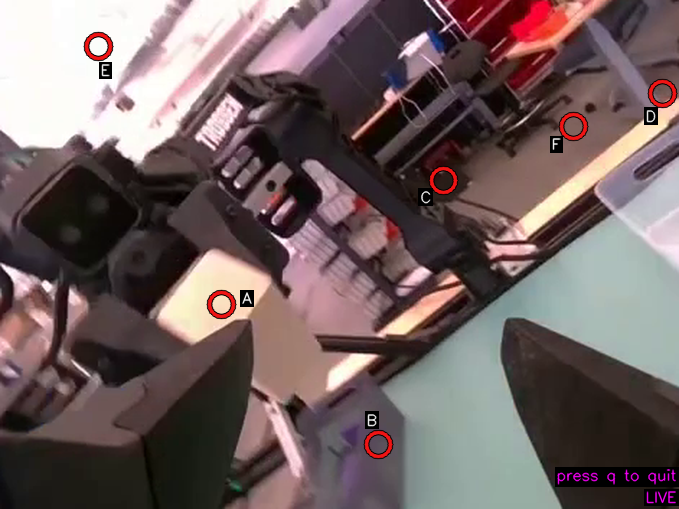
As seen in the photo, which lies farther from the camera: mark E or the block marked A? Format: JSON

{"value": "mark E"}

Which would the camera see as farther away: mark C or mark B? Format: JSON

{"value": "mark C"}

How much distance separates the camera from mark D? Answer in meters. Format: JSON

{"value_m": 2.67}

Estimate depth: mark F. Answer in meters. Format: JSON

{"value_m": 3.20}

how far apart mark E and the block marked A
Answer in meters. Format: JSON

{"value_m": 3.94}

